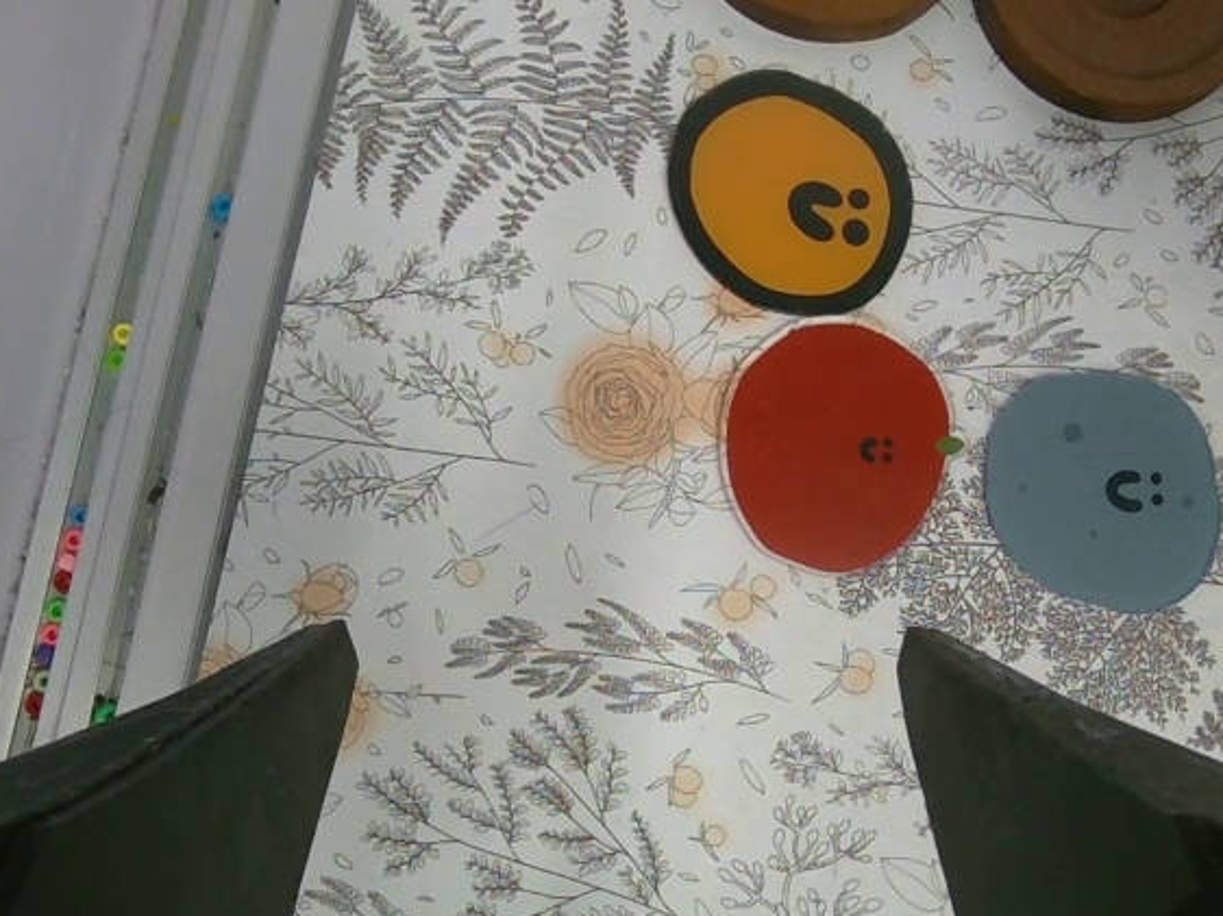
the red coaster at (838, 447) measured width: 3.0 inches
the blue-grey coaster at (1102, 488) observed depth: 12.8 inches
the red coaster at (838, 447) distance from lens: 12.6 inches
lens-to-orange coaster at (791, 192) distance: 12.8 inches
